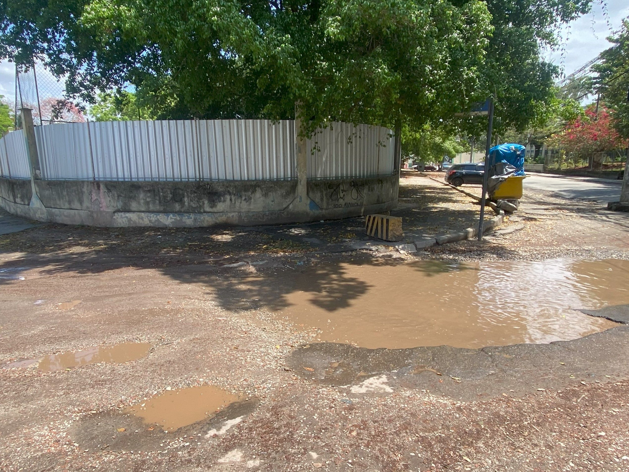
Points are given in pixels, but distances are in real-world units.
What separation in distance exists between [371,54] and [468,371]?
5569mm

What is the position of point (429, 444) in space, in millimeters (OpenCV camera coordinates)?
(730, 1322, 2781)

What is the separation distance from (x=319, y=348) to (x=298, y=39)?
597cm

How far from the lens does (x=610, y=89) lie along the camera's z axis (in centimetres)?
2564

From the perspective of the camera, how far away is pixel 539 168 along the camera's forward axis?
150ft

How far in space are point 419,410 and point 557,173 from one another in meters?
44.3

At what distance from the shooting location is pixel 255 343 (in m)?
4.34

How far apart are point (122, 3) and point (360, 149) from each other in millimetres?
7044

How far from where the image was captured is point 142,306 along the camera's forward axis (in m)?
5.37

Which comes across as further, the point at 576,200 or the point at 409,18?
the point at 576,200

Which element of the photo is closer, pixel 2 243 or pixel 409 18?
pixel 409 18

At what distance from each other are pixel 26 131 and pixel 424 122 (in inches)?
417

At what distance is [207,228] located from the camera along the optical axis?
34.3ft

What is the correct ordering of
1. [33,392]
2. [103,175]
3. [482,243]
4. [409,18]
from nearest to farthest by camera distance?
1. [33,392]
2. [409,18]
3. [482,243]
4. [103,175]

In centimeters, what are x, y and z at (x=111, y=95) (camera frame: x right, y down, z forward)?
(-701, -487, 1505)

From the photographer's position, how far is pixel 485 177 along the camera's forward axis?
9.27 m

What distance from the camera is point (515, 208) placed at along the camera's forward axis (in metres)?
12.8

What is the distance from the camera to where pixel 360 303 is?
221 inches

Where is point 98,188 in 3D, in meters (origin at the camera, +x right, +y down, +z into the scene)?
(-5.41, -1.19, 10.89)

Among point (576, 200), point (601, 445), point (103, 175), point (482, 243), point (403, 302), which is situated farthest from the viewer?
point (576, 200)

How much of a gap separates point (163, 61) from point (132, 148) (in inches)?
88.2

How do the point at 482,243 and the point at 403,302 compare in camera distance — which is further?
the point at 482,243

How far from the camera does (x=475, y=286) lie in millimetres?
6414
